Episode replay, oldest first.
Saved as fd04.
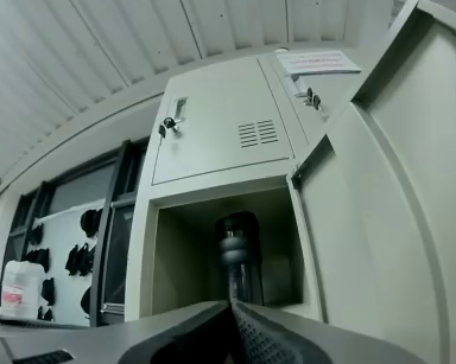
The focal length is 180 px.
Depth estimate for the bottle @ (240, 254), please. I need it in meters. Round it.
0.30
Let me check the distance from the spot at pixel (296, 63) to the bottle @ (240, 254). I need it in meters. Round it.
0.54
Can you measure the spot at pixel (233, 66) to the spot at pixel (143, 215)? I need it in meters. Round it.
0.51
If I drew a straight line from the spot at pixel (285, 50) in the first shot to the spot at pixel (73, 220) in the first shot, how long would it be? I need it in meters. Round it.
2.23
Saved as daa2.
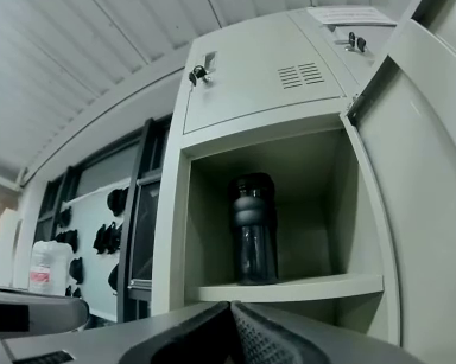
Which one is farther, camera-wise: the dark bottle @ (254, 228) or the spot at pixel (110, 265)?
spot at pixel (110, 265)
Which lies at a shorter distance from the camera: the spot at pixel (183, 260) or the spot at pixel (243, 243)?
spot at pixel (183, 260)
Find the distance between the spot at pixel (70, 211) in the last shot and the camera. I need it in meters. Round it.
1.95
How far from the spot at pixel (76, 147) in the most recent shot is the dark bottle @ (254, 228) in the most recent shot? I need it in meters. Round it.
2.81
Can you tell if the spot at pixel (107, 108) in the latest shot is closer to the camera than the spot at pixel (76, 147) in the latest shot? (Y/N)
Y
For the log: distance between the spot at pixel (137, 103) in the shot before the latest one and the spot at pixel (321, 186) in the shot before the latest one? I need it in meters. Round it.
1.85
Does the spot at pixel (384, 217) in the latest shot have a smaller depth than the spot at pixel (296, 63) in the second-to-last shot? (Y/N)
Y
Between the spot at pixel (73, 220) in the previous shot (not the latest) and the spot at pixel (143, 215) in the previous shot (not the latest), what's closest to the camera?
spot at pixel (143, 215) in the previous shot (not the latest)
